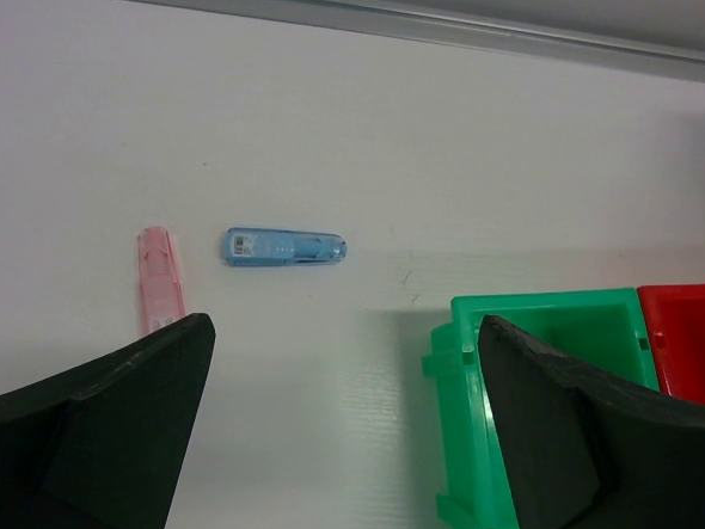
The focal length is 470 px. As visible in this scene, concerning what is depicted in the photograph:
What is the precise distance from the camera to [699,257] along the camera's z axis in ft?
1.249

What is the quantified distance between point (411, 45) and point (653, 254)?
0.269 meters

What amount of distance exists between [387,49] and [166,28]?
182mm

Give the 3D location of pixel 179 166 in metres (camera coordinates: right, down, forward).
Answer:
(-0.127, -0.072, 0.347)

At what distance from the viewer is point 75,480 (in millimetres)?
80

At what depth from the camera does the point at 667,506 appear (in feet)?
0.196

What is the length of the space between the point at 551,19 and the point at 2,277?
0.522m

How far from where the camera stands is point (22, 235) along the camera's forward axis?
31.9cm

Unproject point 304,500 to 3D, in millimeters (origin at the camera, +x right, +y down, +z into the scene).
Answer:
(-31, 150, 292)

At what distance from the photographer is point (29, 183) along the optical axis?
1.082ft

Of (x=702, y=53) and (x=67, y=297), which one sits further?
(x=702, y=53)

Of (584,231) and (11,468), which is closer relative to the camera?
(11,468)

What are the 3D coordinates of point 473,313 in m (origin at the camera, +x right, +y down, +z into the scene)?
(0.068, 0.028, 0.262)

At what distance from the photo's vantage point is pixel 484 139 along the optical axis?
38.7 centimetres

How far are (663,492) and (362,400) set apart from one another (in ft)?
0.870

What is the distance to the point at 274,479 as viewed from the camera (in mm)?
294

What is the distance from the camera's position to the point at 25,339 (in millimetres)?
300

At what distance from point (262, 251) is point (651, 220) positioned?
321 mm

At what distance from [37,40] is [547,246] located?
427 mm

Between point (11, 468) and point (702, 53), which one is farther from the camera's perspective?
point (702, 53)

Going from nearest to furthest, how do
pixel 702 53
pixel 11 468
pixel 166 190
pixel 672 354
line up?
1. pixel 11 468
2. pixel 672 354
3. pixel 166 190
4. pixel 702 53

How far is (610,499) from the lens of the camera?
7.1 centimetres

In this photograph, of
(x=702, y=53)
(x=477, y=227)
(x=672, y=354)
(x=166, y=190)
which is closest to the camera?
(x=672, y=354)
